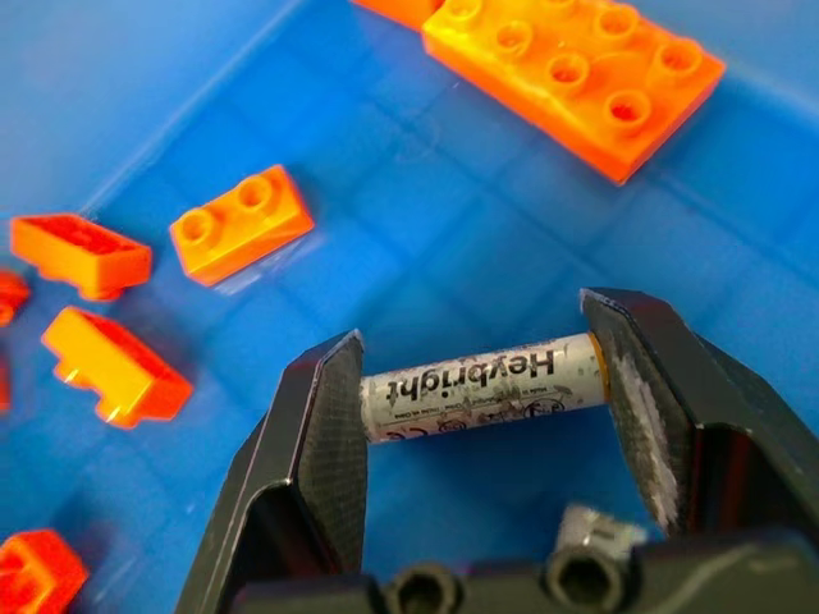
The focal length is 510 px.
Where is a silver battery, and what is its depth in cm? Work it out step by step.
Location: (474, 383)
Edge pixels: (361, 411), (604, 366)
Size in pixels = sqrt((604 - 361)^2 + (411 - 366)^2) = 247 px
Real size ≈ 4.6 cm
Distance = focal length * real size / size in pixels = 510 * 4.6 / 247 = 9.5 cm
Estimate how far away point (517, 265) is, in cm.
11.4
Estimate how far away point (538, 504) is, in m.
0.098
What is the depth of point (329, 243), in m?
0.128
